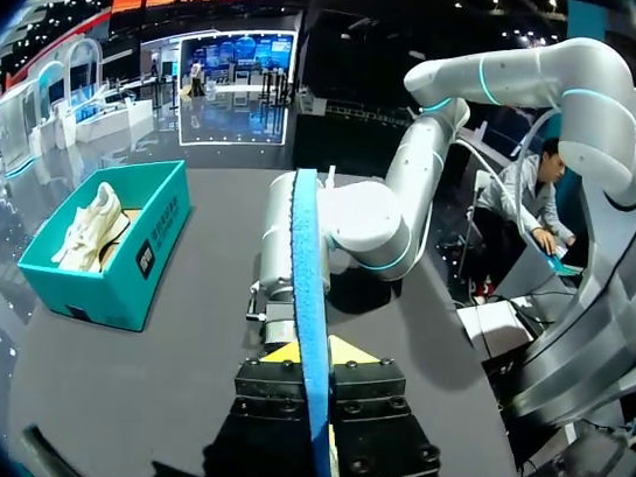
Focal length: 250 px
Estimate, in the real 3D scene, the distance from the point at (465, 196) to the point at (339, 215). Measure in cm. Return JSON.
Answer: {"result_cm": 305.9}
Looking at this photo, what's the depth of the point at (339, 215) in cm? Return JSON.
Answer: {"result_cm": 32.9}
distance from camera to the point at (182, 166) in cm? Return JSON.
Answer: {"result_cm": 49.9}
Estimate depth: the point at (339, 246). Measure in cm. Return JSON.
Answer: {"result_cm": 35.4}
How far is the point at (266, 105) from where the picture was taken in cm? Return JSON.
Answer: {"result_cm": 424.1}
